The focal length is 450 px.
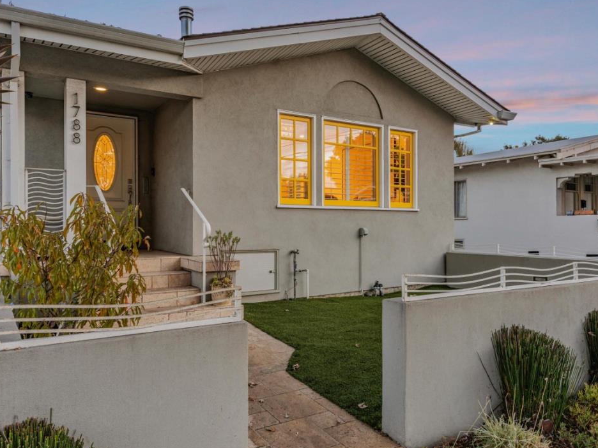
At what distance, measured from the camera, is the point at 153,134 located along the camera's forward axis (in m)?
8.52

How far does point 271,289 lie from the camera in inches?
314

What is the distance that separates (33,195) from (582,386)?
7152 millimetres

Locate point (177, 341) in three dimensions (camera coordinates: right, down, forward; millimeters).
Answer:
(-640, 620, 2351)

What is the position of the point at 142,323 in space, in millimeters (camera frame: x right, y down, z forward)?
(-1328, 847, 3767)

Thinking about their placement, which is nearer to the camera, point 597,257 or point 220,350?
point 220,350

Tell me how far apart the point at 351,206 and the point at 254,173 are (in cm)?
221

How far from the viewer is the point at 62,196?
20.9 feet

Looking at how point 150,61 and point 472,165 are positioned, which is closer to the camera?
point 150,61

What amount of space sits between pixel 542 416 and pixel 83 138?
21.0ft

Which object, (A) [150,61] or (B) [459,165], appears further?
(B) [459,165]

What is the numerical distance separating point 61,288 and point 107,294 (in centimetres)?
25

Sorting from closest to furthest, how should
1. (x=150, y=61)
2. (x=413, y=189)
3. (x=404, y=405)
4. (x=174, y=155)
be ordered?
(x=404, y=405)
(x=150, y=61)
(x=174, y=155)
(x=413, y=189)

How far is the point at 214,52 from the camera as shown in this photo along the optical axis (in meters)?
6.64

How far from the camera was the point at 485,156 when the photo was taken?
15.2m

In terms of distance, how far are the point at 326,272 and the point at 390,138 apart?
3.20 m

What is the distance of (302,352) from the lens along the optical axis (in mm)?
5208

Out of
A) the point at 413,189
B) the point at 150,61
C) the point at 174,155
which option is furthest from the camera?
the point at 413,189

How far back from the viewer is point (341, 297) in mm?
8655

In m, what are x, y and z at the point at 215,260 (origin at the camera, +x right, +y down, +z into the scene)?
(-1.16, 0.51, 6.20)

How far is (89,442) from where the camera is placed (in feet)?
6.98

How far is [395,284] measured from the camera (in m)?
9.52

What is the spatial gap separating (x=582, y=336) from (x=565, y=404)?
3.74ft
